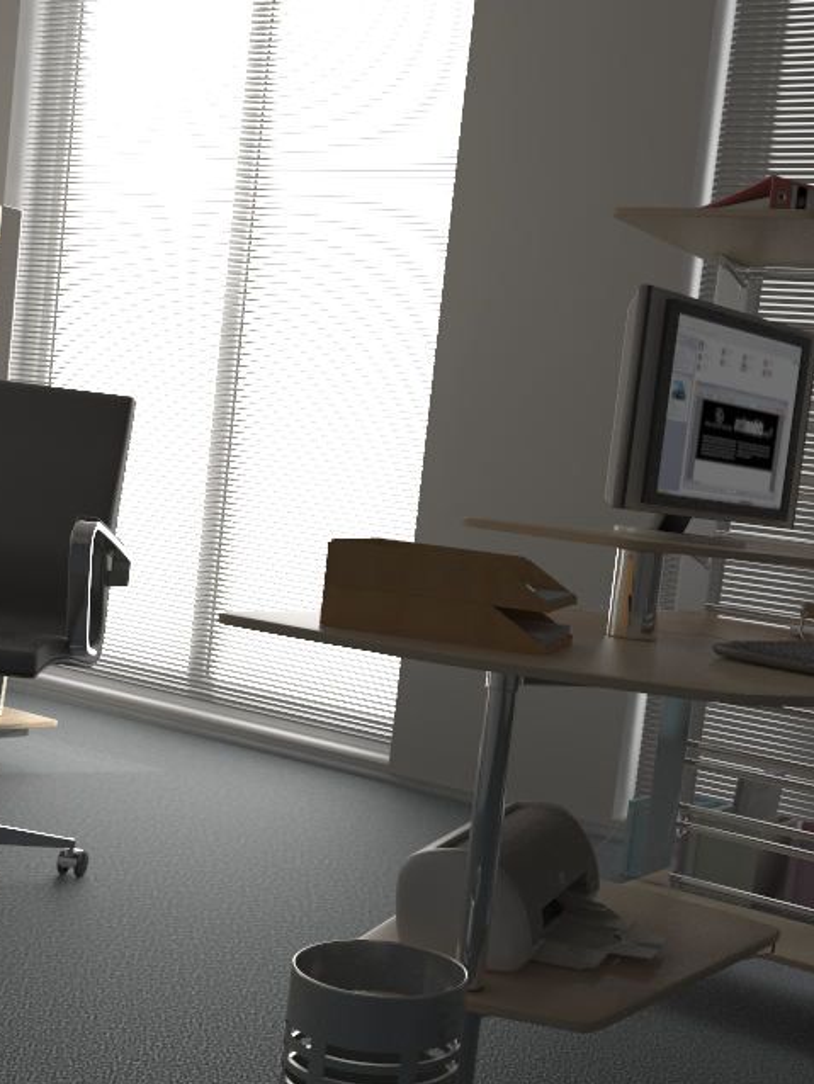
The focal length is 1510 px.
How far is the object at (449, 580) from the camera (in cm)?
209.8
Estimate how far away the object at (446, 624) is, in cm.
210.4
